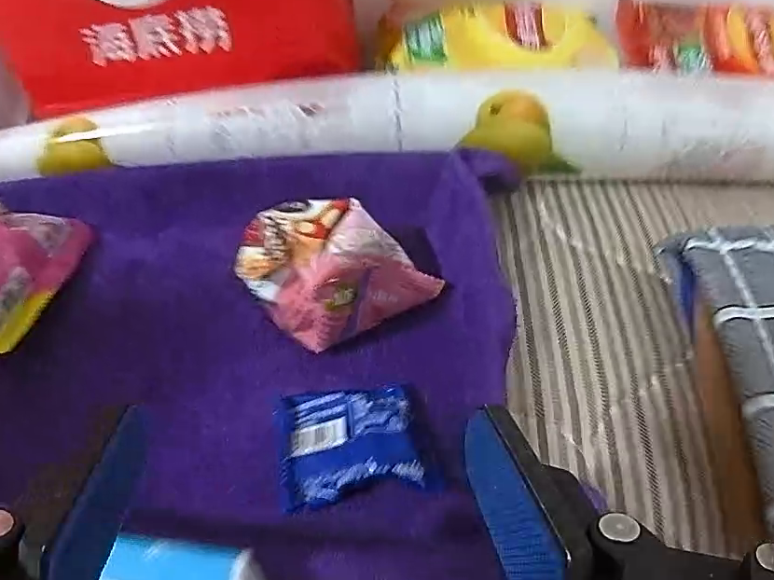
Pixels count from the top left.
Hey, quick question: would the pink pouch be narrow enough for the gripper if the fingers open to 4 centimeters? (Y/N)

N.

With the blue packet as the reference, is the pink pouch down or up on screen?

Up.

